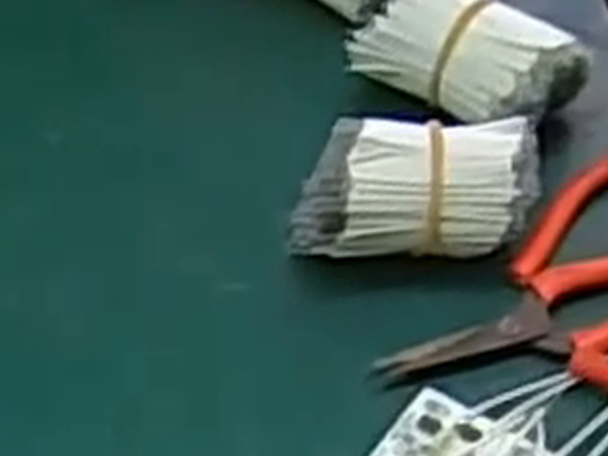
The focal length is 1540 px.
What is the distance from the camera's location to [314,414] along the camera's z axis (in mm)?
360

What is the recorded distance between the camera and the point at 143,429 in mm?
358

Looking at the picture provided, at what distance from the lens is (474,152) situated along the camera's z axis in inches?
14.73

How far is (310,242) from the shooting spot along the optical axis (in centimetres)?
38.0

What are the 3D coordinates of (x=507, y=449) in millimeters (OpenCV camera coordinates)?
(46, 50, 352)

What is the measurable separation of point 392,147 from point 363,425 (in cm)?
6.8

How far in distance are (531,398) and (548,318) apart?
0.02 m

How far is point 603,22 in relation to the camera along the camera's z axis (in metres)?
0.45

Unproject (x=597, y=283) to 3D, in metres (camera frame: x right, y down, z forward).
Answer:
(0.072, 0.014, 0.382)

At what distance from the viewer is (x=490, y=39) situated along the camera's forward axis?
0.40 meters

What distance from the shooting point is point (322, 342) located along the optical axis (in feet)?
1.23

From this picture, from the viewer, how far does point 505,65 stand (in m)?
0.40

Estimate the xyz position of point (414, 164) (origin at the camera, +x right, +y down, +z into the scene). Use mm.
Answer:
(26, -15, 371)

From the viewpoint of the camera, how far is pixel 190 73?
439 millimetres
